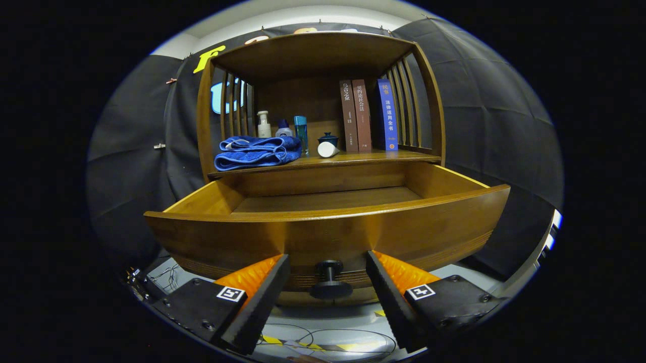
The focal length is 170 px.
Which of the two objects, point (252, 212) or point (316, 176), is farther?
point (316, 176)

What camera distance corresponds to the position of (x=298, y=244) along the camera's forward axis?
129 millimetres

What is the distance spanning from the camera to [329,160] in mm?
322

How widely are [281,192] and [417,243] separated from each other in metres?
0.390

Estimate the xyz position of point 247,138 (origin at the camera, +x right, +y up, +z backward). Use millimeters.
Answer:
(-219, 158, -407)

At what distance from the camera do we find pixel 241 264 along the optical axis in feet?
0.452

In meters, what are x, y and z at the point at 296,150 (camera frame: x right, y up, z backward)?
(-0.080, 0.116, -0.432)

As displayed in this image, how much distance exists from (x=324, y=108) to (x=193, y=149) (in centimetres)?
95.5

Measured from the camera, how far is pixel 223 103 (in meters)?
0.349

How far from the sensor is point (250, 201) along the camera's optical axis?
43.1cm

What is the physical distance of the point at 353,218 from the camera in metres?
0.123

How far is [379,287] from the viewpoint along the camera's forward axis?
9.0 centimetres

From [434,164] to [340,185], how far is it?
253 millimetres

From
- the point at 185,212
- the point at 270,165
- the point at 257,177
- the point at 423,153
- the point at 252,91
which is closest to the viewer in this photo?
the point at 185,212

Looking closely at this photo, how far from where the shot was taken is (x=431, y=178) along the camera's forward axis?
12.37 inches

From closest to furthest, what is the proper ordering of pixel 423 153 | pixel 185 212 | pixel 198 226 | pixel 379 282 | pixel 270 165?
pixel 379 282 < pixel 198 226 < pixel 185 212 < pixel 270 165 < pixel 423 153

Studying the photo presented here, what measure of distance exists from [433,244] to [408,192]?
0.982 feet

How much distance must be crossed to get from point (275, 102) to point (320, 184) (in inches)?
18.34

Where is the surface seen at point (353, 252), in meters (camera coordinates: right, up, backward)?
(0.024, -0.065, -0.134)

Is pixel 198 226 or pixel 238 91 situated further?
pixel 238 91

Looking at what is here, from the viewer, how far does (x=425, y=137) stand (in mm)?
808

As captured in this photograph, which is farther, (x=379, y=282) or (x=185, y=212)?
(x=185, y=212)

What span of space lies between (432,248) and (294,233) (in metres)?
0.142
